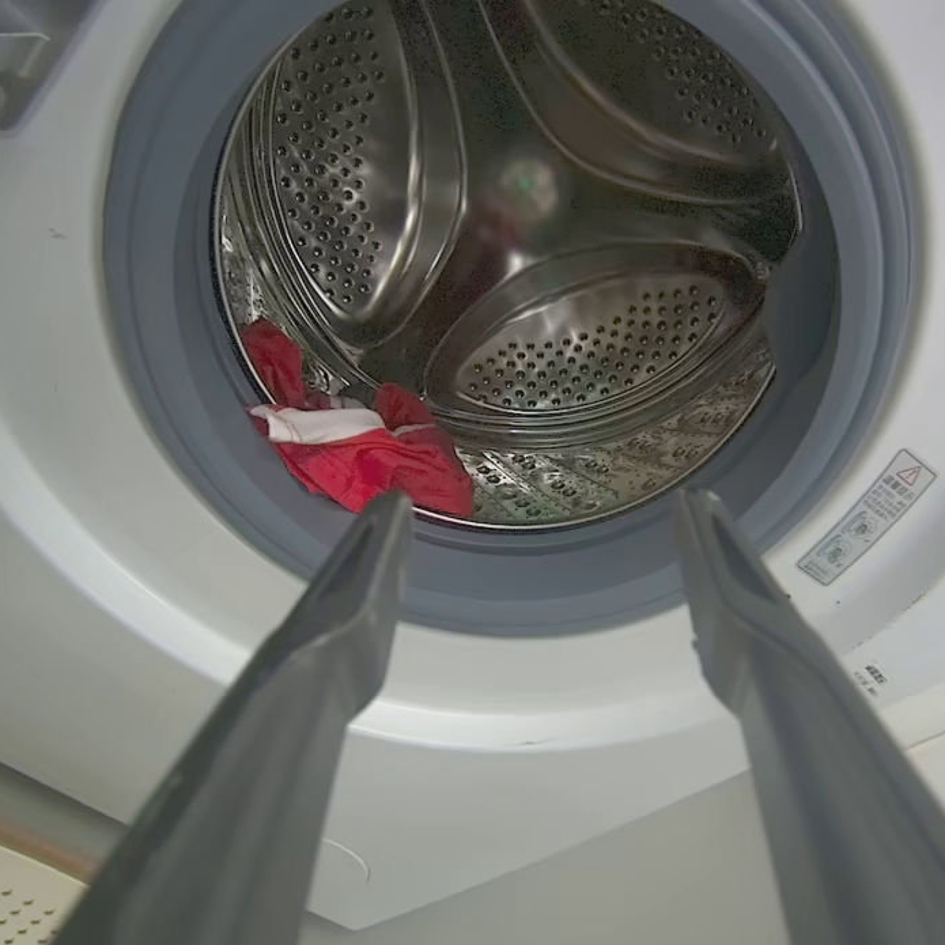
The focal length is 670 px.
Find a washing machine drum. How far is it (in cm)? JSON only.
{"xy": [550, 201], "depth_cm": 61.5}
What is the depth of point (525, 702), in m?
0.417
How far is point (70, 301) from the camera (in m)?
0.283
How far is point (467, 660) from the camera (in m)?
0.401
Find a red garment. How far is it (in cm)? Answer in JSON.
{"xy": [392, 453], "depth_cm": 40.4}
